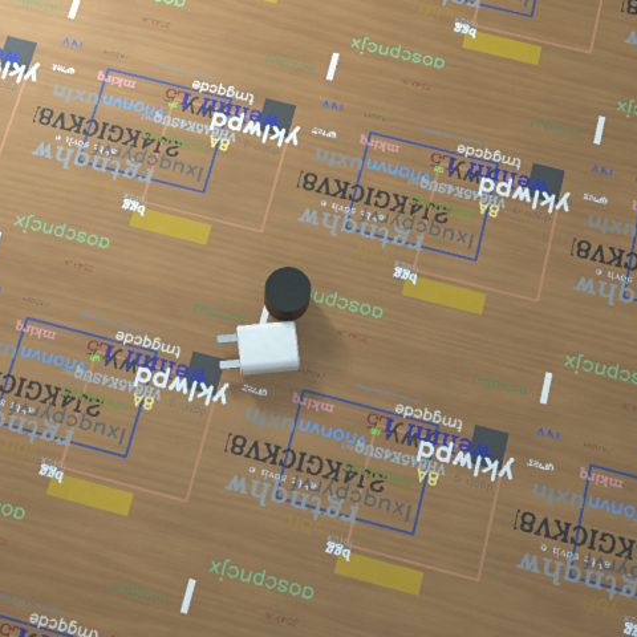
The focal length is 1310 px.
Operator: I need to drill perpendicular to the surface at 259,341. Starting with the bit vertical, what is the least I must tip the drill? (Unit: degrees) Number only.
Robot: 0
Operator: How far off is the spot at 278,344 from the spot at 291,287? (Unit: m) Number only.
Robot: 0.05
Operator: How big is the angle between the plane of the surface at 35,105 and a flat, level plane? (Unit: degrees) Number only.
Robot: 0
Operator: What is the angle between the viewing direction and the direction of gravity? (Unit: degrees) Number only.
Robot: 17
